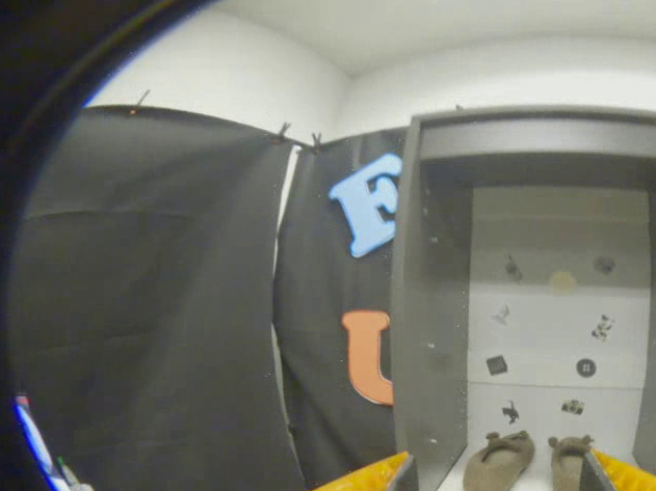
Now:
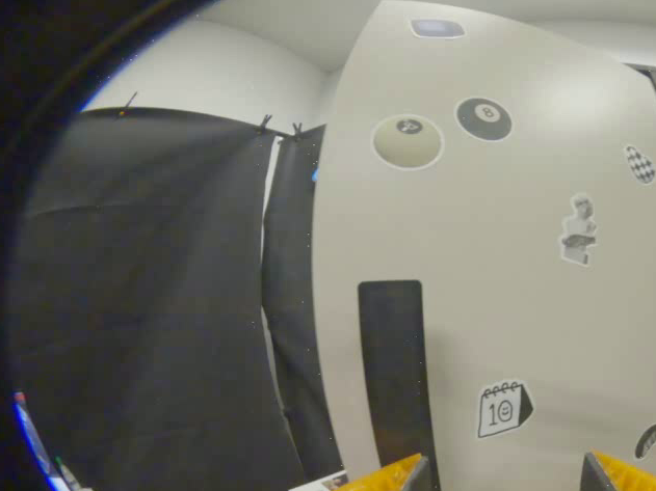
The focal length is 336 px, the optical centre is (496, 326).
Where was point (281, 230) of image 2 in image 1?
[295, 246]
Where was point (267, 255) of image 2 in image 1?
[280, 271]
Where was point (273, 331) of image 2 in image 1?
[282, 348]
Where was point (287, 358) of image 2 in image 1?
[295, 376]
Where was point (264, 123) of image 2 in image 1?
[282, 130]
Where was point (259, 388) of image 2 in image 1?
[265, 404]
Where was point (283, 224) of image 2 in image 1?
[298, 240]
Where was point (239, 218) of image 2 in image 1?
[253, 230]
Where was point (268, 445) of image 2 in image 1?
[271, 458]
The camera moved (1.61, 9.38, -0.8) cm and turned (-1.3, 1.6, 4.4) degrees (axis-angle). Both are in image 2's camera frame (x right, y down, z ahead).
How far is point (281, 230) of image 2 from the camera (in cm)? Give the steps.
Match in image 1: (295, 246)
Lens distortion: too large to triangulate
Estimated depth ≈ 88.7 cm
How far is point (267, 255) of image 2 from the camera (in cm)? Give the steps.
Match in image 1: (280, 271)
Lens distortion: too large to triangulate
Estimated depth ≈ 89.1 cm
